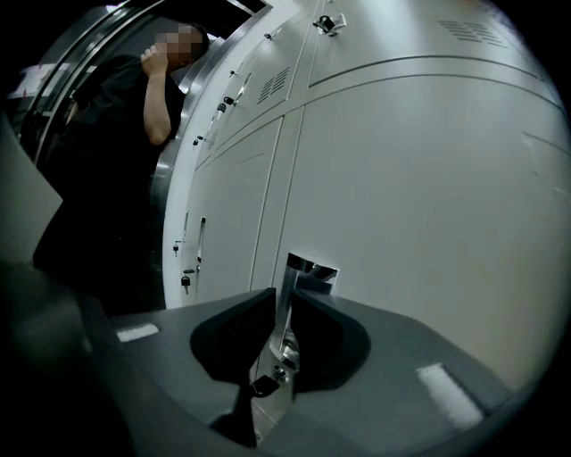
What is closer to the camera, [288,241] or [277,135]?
[288,241]

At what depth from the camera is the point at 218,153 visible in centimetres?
27.2

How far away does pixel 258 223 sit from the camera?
0.419ft

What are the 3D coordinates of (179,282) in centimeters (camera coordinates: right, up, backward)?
(-48.9, -26.4, -50.2)

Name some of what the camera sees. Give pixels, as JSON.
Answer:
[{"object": "key", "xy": [265, 385]}]

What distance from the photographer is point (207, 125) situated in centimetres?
49.9

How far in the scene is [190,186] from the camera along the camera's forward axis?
1.628ft

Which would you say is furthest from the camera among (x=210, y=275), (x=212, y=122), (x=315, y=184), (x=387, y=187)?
(x=212, y=122)

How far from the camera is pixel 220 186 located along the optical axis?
8.59 inches

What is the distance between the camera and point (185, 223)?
0.47 meters

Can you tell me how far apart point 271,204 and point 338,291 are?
85 mm

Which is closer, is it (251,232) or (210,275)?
(251,232)

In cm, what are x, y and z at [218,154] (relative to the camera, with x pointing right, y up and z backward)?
(-15.5, 16.2, -27.1)

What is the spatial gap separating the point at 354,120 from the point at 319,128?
0.090ft

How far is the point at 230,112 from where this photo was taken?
0.28 meters

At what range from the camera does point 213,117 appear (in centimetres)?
45.3

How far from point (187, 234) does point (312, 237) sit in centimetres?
48.9

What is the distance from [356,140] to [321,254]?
75 mm
